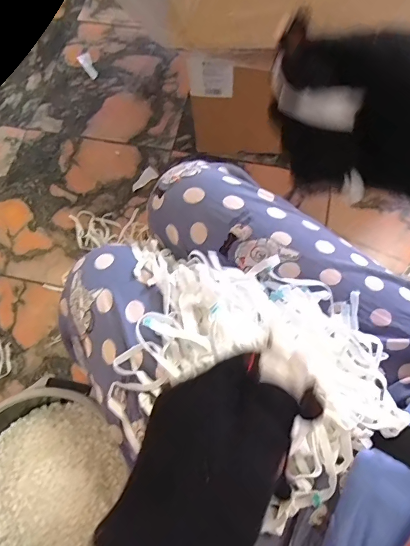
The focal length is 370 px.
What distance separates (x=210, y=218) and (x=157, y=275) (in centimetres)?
7.5

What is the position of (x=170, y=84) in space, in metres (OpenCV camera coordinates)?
(-0.092, -0.508, 1.007)

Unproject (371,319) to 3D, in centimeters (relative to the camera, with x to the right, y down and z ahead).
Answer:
(15.3, 4.3, 34.4)

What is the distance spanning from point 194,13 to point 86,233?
1.748 feet

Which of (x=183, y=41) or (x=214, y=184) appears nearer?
(x=214, y=184)

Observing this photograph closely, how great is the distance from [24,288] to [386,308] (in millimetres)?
760

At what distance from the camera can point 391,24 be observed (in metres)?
0.438

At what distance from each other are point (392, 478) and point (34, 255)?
827 millimetres

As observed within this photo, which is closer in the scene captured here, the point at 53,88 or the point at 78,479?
the point at 78,479

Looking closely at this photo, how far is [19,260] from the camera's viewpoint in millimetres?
867

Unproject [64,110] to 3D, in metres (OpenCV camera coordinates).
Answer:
(-0.375, -0.435, 1.000)

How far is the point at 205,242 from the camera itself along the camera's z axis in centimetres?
36.6

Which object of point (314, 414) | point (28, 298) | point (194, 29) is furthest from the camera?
point (28, 298)

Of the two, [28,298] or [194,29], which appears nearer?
[194,29]

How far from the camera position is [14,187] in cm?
92.8

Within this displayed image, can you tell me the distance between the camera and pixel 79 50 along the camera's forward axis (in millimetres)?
1075

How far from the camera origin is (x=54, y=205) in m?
0.910

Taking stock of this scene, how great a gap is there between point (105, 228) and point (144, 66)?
496 millimetres

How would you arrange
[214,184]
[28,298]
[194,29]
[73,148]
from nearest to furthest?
1. [214,184]
2. [194,29]
3. [28,298]
4. [73,148]

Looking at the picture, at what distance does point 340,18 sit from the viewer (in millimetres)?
443

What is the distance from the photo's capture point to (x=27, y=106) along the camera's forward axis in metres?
1.012

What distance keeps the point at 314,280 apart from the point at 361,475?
15.9 cm

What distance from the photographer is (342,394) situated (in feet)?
0.966
